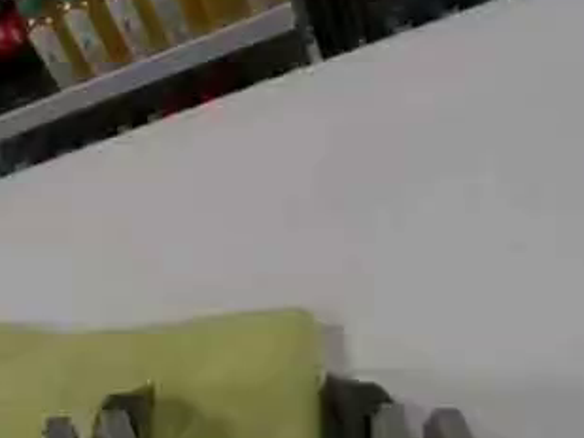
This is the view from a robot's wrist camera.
<question>Could you estimate how much farther pixel (34,297) is from the camera than pixel (473,429) in centimetres? No need to be exact.</question>
<answer>17</answer>
<question>Could you estimate how much farther pixel (85,29) is from the camera than pixel (567,429) in centimetres? No need to be exact.</question>
<answer>82</answer>
<question>Could you estimate how much farther pixel (121,255) is from the camera than pixel (244,427) in centimetres? No need to be exact.</question>
<answer>15</answer>
<question>Find the distance between pixel (184,421) and the camera. Report lengths in centimetres. No need to be exact.</question>
<answer>24</answer>
